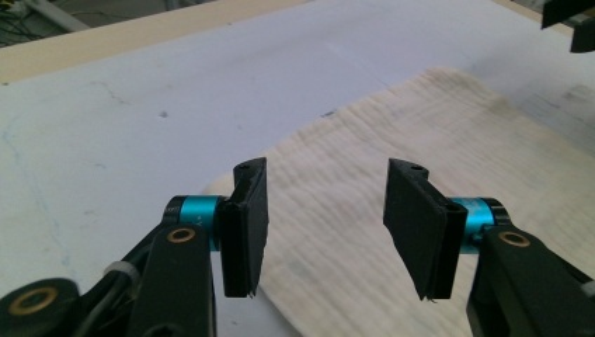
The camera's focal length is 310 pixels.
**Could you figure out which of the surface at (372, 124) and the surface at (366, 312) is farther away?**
The surface at (372, 124)

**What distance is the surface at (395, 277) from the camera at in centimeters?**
17.7 centimetres

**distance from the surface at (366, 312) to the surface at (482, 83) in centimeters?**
28.0 centimetres

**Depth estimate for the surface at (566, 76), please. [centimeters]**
35.5 centimetres

